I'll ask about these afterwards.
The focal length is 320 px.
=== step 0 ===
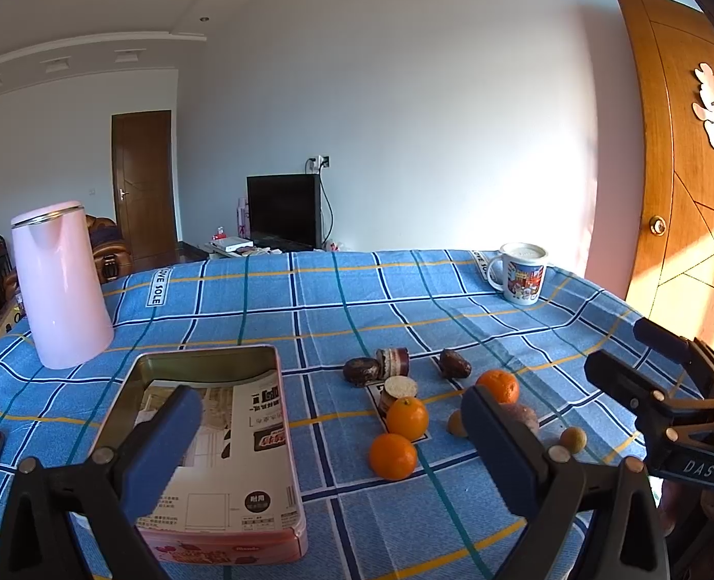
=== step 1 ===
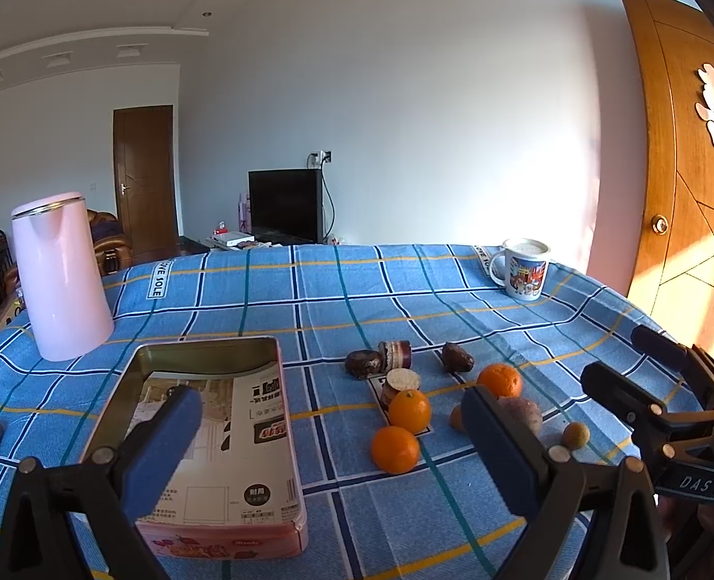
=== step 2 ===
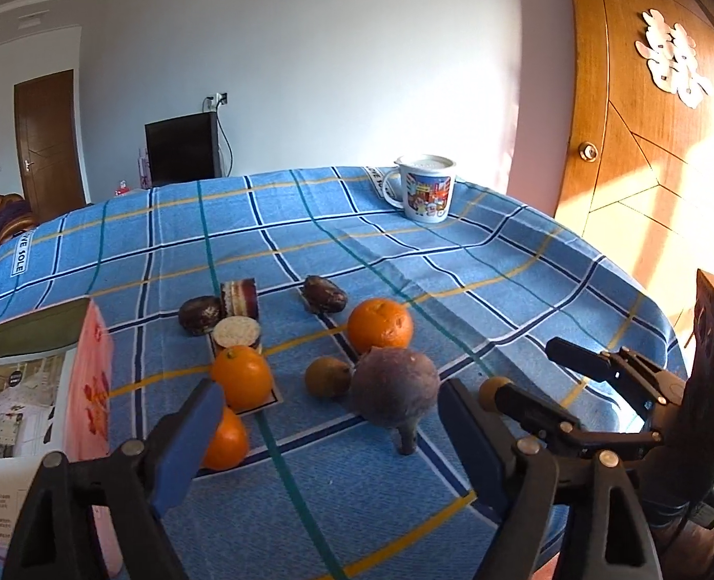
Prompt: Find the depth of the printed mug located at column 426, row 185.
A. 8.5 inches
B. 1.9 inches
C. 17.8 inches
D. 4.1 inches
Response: C

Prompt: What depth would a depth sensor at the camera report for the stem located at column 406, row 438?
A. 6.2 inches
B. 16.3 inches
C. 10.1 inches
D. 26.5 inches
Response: A

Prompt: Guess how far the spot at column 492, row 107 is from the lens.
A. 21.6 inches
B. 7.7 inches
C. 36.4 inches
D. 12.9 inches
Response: C

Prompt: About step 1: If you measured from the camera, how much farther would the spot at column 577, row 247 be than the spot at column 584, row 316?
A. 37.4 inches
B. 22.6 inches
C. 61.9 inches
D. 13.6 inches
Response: B

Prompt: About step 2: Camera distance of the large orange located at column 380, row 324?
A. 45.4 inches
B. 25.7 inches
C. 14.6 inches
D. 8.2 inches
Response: D

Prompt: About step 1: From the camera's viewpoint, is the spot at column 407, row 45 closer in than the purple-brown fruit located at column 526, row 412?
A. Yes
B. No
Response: B

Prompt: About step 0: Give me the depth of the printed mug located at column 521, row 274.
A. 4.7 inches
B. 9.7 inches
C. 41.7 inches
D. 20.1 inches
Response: D

